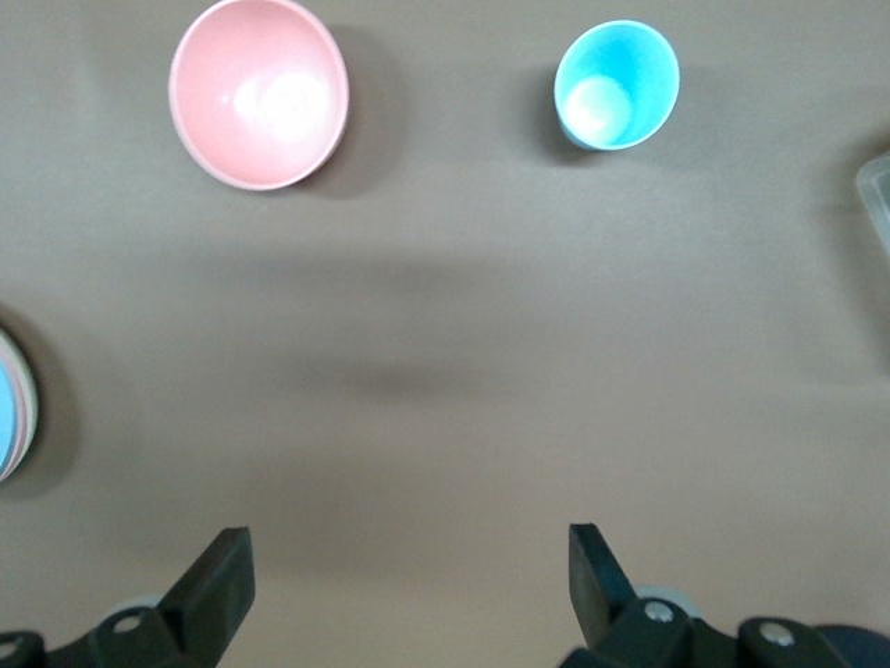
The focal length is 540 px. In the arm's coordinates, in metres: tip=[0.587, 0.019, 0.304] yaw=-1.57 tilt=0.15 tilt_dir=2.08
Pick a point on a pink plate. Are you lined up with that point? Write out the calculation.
Pink plate: pixel (257, 73)
Spot straight below the gripper: (479, 338)
Offset right in the picture ≈ -0.175 m
Offset up in the picture ≈ 0.218 m
Picture right, in the arm's axes = (cos(yaw), sin(yaw)) = (cos(-1.57), sin(-1.57)) = (0.001, -1.000)
Picture up, in the arm's axes = (-sin(yaw), cos(yaw)) = (1.000, 0.001)
Move = offset right × picture right + offset up × picture up = -0.175 × (0.001, -1.000) + 0.218 × (1.000, 0.001) = (0.218, 0.175) m
Target = tip + move = (0.587, 0.019) + (0.218, 0.175) = (0.805, 0.194) m
Length of the move = √(0.218² + 0.175²) = 0.280 m
Lined up (within 0.02 m)? 0.280 ≥ 0.02, so no
